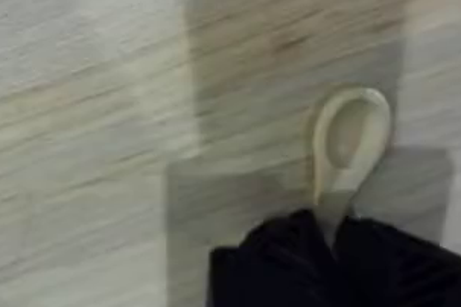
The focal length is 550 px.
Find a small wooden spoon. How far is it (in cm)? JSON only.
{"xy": [347, 146], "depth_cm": 19.6}
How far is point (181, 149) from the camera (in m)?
0.20
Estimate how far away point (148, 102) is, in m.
0.19
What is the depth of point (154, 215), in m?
0.20
